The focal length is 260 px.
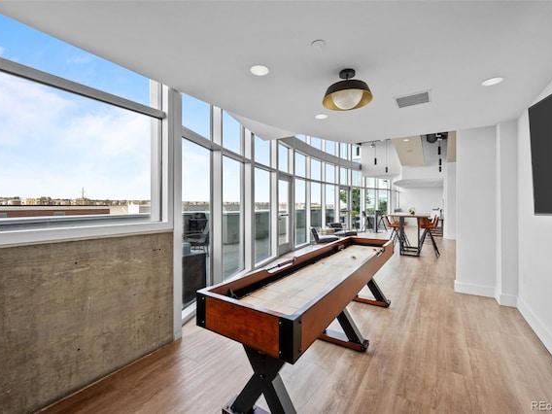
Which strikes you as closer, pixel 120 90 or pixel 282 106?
pixel 120 90

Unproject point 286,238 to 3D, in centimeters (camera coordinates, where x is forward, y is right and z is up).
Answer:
(711, 29, -86)

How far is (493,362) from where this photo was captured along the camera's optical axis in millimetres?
2207

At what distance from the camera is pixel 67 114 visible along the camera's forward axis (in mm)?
2074

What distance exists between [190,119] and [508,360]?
165 inches

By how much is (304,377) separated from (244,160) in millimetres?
3701

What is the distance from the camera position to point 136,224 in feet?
7.80

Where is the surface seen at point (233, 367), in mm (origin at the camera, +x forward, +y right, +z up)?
(2235, -356, -1373)

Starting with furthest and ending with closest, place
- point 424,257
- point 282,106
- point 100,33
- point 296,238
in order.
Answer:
point 296,238 > point 424,257 > point 282,106 > point 100,33

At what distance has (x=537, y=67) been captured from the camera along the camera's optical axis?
205 centimetres

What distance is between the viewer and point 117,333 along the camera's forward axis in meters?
2.21

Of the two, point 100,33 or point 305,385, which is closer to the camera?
point 100,33

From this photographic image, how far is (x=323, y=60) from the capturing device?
1.99m

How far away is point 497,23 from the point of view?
1554mm

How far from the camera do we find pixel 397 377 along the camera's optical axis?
2.06 metres

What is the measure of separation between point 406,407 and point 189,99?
150 inches

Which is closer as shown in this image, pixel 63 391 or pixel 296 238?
pixel 63 391

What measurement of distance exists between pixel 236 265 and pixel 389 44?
13.5 ft

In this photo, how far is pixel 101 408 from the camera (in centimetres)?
182

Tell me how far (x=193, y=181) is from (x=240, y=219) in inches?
63.9

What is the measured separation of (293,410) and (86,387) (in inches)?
63.7

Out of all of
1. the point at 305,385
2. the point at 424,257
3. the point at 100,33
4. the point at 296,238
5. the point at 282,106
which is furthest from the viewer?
the point at 296,238

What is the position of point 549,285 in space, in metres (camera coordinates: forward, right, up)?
(2.40, 2.60, -0.74)
